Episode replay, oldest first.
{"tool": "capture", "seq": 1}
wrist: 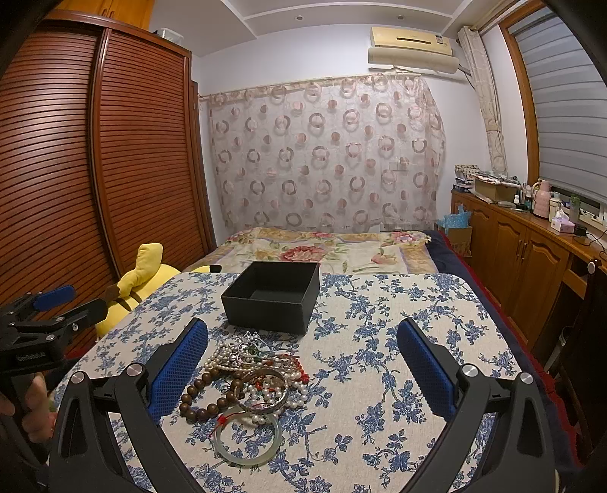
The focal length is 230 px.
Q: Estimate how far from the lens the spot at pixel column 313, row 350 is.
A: 29.6 centimetres.
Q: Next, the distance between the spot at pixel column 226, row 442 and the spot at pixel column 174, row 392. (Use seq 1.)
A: It comes to 17.1 centimetres.
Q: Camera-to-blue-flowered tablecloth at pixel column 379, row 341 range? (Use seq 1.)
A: The blue-flowered tablecloth at pixel column 379, row 341 sits about 29.3 centimetres away.
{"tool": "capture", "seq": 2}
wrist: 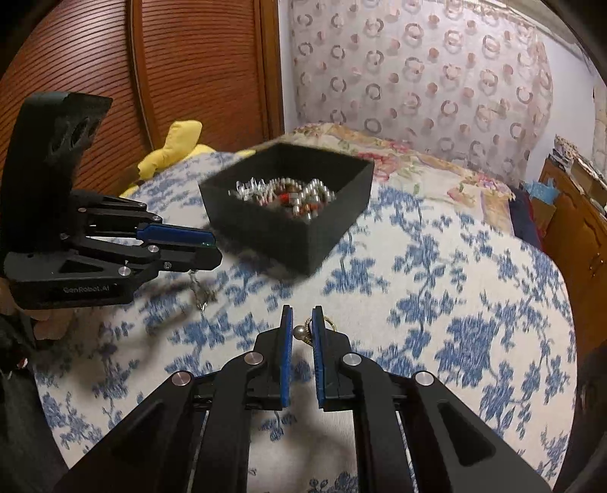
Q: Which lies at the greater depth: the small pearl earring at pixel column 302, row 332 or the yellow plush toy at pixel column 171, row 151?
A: Looks like the yellow plush toy.
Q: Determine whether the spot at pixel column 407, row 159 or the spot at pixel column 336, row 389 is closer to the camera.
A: The spot at pixel column 336, row 389, it seems.
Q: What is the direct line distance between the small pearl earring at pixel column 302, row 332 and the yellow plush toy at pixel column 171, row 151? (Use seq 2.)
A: Around 67.1 centimetres.
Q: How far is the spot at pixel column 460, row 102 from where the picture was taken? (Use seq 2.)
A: The camera is 119.8 centimetres from the spot at pixel column 460, row 102.
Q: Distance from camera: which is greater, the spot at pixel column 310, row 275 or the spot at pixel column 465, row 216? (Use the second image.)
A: The spot at pixel column 465, row 216.
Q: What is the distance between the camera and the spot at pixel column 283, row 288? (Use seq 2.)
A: About 18.2 centimetres from the camera.
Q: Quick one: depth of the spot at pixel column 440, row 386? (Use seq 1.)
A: Its depth is about 6.1 centimetres.
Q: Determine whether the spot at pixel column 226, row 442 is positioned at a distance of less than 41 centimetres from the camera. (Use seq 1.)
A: Yes
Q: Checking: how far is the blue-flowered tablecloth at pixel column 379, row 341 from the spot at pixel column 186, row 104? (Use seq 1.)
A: roughly 157.0 centimetres
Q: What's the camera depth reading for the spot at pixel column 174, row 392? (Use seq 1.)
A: It's about 7.0 centimetres away.
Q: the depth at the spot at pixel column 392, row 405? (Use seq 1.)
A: Its depth is about 19.8 centimetres.
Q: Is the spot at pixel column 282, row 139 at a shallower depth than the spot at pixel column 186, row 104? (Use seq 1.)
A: No
